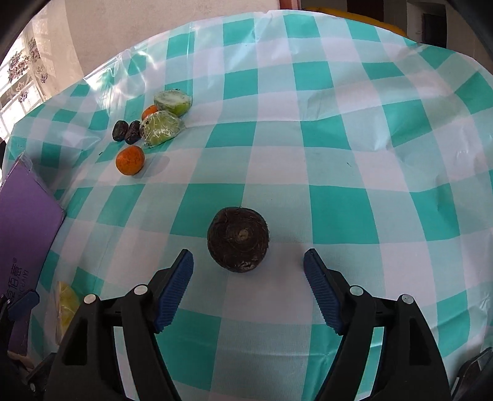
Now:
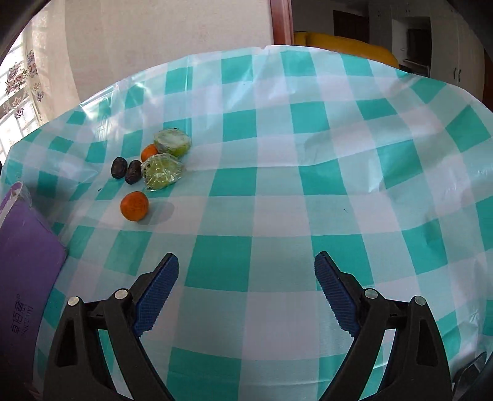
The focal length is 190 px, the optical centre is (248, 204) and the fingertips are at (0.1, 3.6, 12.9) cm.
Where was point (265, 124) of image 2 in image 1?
[267, 81]
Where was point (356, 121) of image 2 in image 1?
[361, 80]
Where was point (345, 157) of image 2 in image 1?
[349, 113]
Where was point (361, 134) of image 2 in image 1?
[366, 92]
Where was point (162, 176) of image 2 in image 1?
[160, 131]
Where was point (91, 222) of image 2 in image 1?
[89, 183]
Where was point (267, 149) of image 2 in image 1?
[268, 105]
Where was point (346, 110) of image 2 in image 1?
[351, 70]
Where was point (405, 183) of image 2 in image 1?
[414, 141]
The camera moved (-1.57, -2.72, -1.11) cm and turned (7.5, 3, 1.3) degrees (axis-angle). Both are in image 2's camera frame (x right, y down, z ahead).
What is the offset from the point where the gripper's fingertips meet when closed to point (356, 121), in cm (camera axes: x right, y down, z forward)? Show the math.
In image 1: (361, 80)
Lens distortion: too large to triangulate
Depth by eye ~ 22.8 cm
Right of the camera ~ 16.0 cm
Down from the camera ~ -12.3 cm
From the fingertips = (right, down, depth) - fingertips = (16.0, -12.3, 22.8) - (0.1, 3.6, 12.9) = (15.9, -15.9, 9.9) cm
Between the fingers? no
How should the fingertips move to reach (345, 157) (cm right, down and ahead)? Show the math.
In image 1: (349, 113)
Lens distortion: too large to triangulate
Depth by eye ~ 22.3 cm
Right of the camera ~ 12.9 cm
Down from the camera ~ -6.3 cm
From the fingertips = (right, down, depth) - fingertips = (12.9, -6.3, 22.3) - (0.1, 3.6, 12.9) = (12.8, -9.9, 9.4) cm
Between the fingers? no
